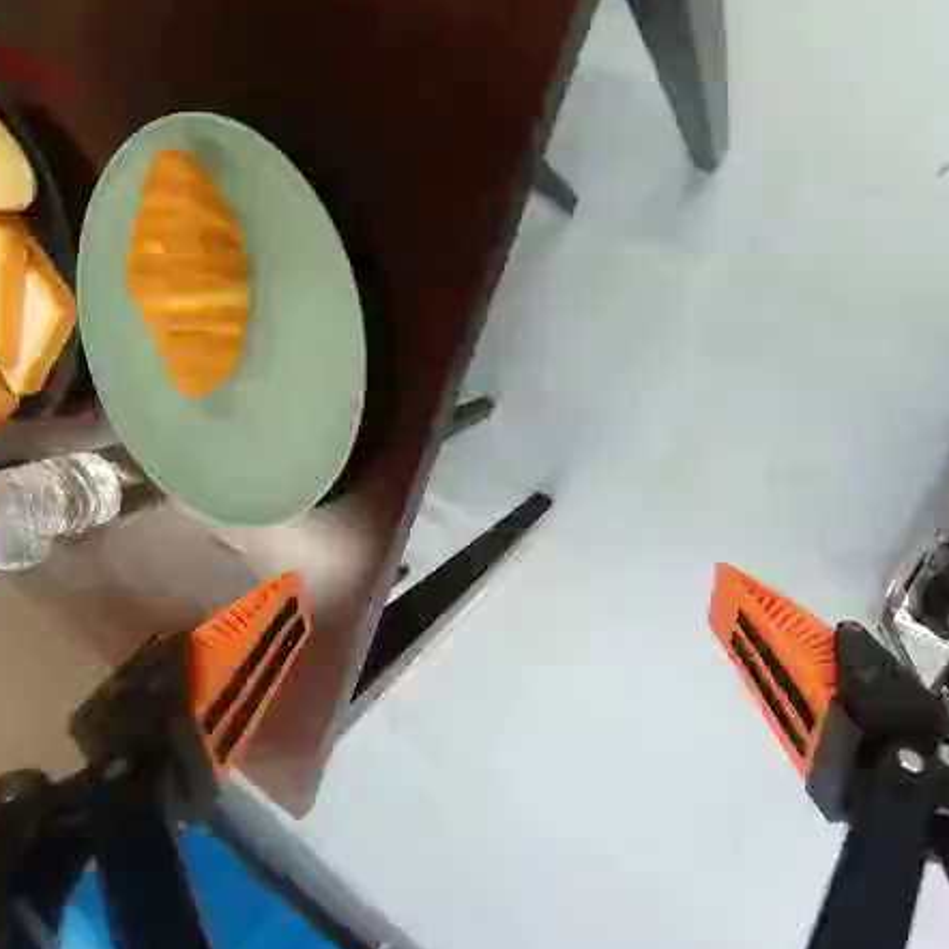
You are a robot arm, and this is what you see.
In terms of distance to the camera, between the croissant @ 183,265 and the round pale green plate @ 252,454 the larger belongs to the round pale green plate.
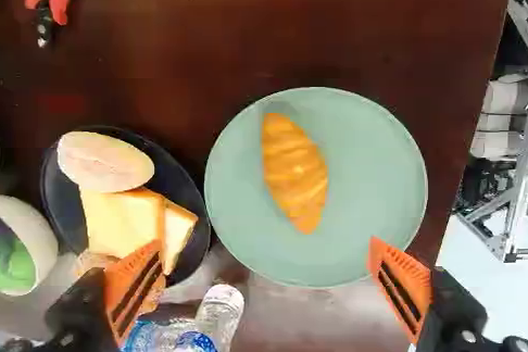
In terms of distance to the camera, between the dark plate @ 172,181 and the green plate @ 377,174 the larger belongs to the dark plate.
